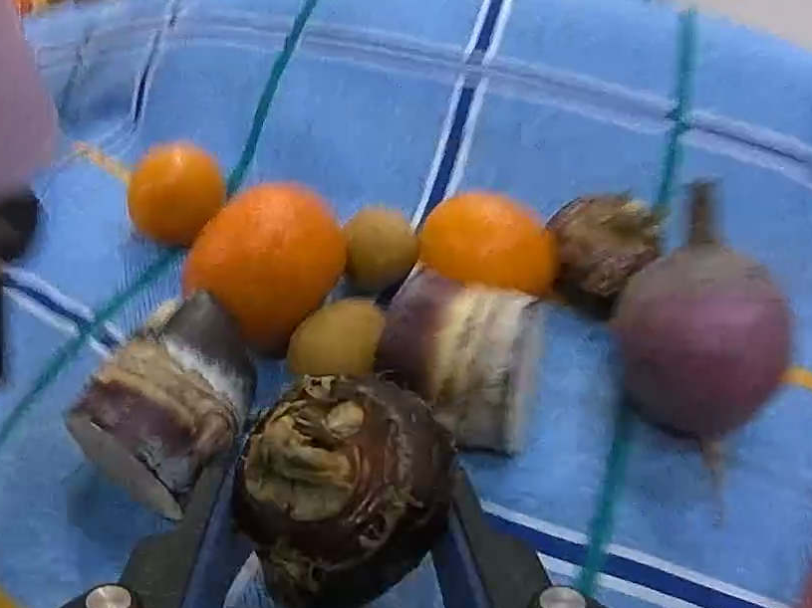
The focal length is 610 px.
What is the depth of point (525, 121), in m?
0.206
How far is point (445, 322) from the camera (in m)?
0.140
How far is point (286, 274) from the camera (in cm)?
16.0
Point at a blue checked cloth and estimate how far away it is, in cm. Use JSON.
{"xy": [418, 89], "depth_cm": 22.2}
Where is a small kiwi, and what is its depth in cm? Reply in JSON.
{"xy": [341, 335], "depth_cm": 15.4}
